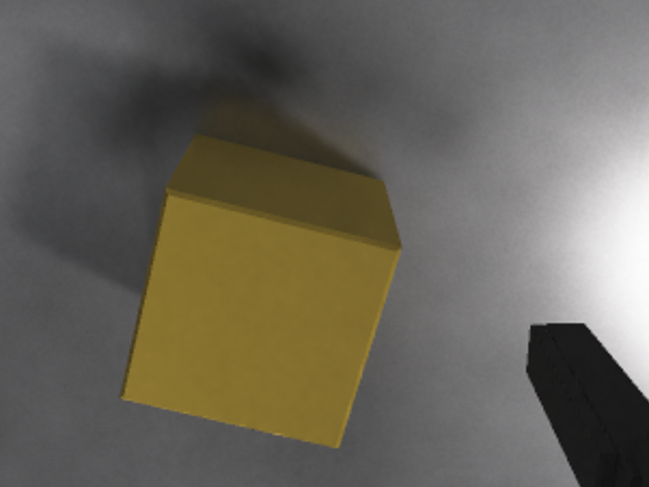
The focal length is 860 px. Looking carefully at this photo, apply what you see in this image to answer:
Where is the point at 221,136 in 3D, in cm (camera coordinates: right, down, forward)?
(-2.5, -2.6, 20.7)

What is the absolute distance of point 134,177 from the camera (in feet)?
0.69

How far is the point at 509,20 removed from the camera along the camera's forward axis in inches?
7.79

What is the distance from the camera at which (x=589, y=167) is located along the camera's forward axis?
21.0 cm

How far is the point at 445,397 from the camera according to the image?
0.763 ft

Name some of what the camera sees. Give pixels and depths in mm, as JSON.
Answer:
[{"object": "block", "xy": [261, 291], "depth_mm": 170}]

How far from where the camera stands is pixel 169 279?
0.17 m

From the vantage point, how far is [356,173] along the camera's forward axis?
0.21 metres

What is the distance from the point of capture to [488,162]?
0.688 ft

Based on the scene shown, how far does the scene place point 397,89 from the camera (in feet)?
0.67
